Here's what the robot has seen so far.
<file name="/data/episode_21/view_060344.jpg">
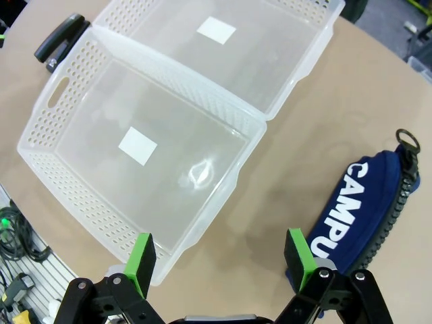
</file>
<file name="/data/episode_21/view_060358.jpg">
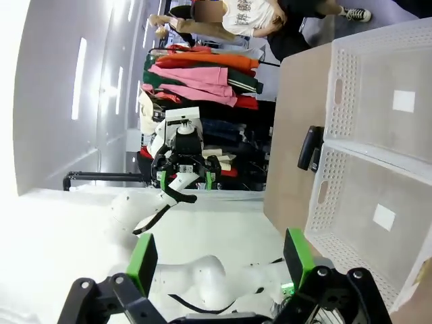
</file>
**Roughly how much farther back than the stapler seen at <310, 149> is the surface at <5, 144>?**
90.1 cm.

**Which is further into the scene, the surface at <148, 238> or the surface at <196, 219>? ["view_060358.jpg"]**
The surface at <196, 219>.

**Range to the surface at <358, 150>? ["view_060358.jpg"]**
37.6 cm.

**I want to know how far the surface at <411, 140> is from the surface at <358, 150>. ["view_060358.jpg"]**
10.1 cm.

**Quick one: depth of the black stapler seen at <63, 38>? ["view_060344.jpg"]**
33.2 cm.

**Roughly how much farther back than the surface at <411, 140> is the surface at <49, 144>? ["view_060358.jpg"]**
185.0 cm.

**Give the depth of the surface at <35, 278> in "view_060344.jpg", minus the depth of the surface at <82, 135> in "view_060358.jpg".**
-263.0 cm.

